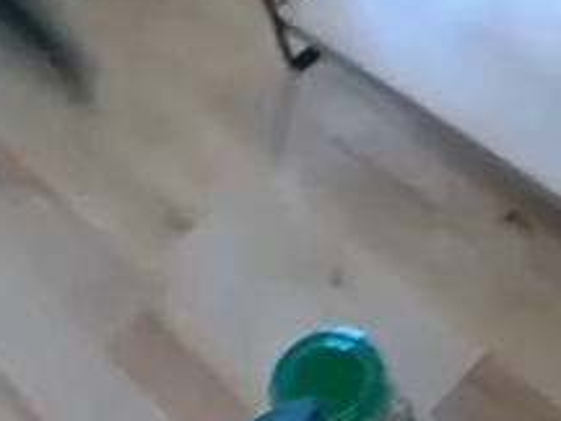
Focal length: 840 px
Tell me the distance between the camera and point x=357, y=365.
311 mm
Checking: how far is point x=92, y=219 from my camera right now?
526 mm
Can you tell if point x=167, y=201 is closer to the camera than point x=507, y=378?
no
Give me the depth of point x=531, y=6.
475 mm
How far back from the lens is point x=55, y=131?
575 mm
Distance of point x=151, y=42 from the lens?
600 mm
